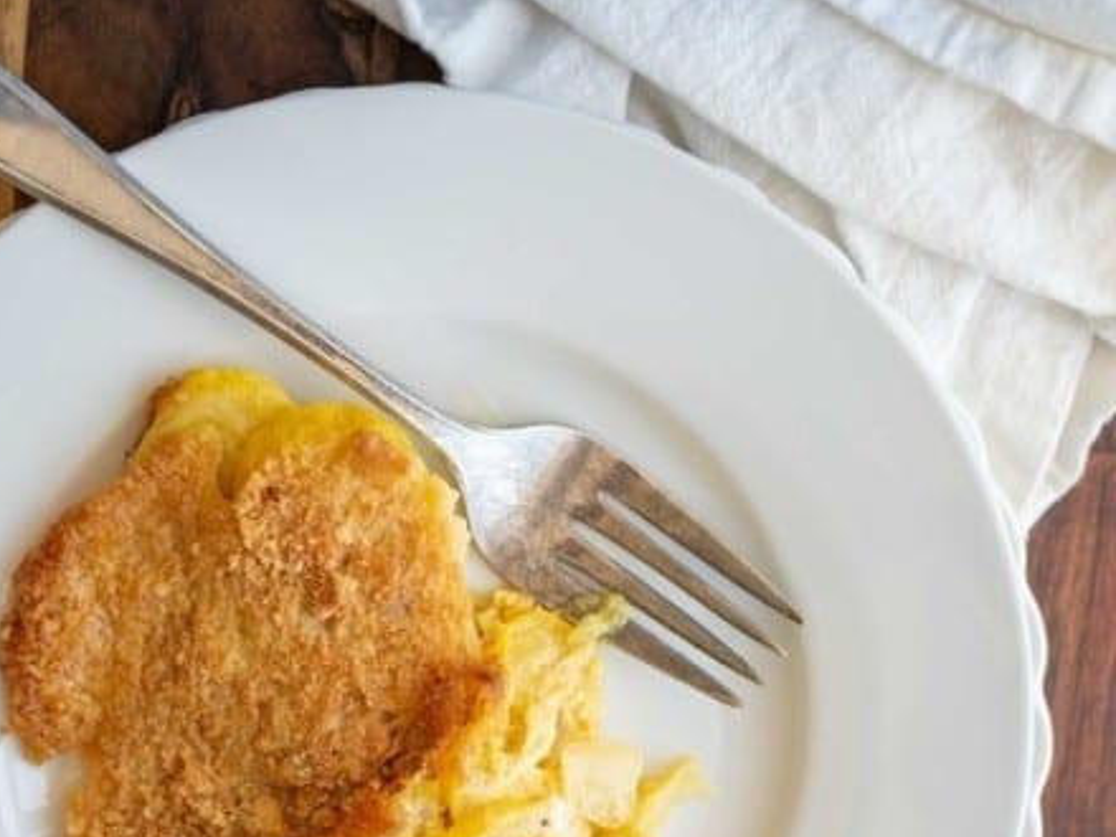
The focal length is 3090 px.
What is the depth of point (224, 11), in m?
0.538
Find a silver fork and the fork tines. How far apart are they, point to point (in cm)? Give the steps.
Silver fork: pixel (498, 478), depth ≈ 52.0 cm
Fork tines: pixel (675, 566), depth ≈ 52.0 cm
Offset in the image plane ≈ 3.3 cm
Depth offset = 52.0 − 52.0 = 0.0 cm
Straight-line distance = √(offset in the image plane² + depth offset²) = √(3.3² + 0.0²) = 3.3 cm
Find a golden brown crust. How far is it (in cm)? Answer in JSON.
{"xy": [234, 683], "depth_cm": 51.0}
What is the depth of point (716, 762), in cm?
52.4
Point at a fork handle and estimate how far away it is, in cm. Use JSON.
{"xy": [105, 196], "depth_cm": 50.9}
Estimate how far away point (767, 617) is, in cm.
52.2
